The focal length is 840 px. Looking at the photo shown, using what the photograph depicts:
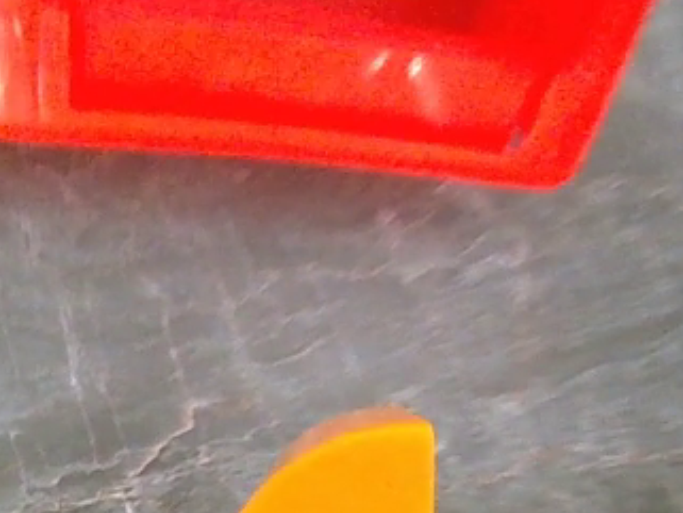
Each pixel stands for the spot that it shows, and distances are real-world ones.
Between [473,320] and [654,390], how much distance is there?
0.05m

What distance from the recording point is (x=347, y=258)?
196 mm

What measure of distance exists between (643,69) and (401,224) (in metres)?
0.09

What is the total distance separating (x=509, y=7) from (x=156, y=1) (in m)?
0.09

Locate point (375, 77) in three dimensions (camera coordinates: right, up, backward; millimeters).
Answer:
(6, 34, -162)

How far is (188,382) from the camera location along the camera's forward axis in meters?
0.18

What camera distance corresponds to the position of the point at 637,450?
20.6cm

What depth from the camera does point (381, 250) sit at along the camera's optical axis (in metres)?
0.20

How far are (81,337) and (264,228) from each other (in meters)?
0.05

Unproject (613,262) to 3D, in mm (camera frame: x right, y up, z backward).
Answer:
(69, -2, -217)

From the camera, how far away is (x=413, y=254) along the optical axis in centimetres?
20.1

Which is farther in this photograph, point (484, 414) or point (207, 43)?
point (484, 414)

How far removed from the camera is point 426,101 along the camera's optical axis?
0.17 metres

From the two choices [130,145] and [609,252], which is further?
[609,252]

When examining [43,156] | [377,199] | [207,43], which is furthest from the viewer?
[377,199]

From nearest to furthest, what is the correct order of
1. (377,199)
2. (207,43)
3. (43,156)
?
(207,43) → (43,156) → (377,199)

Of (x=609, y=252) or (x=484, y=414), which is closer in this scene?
(x=484, y=414)

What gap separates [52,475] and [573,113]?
129mm

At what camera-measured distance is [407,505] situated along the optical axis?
6.8 centimetres

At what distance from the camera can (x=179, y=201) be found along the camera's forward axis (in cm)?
18.8

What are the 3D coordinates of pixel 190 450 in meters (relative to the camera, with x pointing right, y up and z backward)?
(-0.032, -0.041, -0.176)

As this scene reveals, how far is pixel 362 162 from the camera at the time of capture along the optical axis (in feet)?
0.57

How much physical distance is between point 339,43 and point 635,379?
0.12 metres
